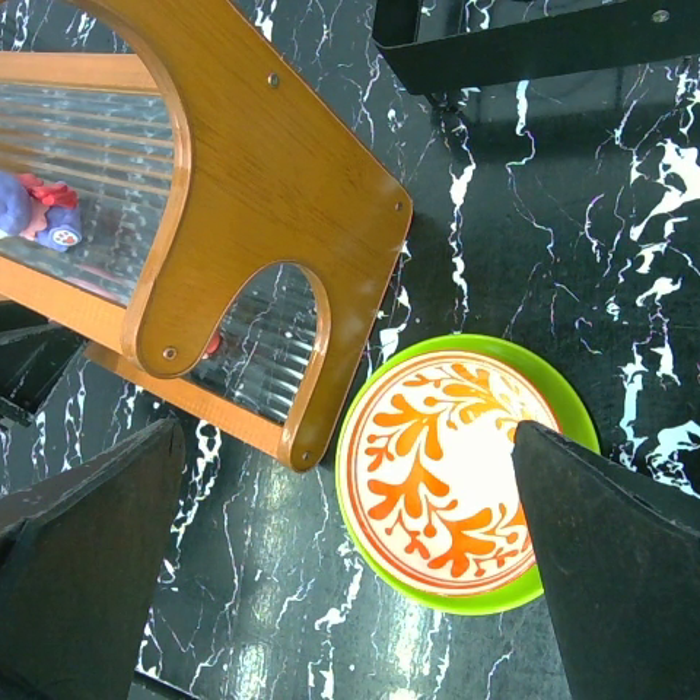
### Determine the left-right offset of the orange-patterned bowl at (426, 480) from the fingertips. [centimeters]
Right by 4.3 centimetres.

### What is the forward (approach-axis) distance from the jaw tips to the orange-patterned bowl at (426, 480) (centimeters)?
7.1 centimetres.

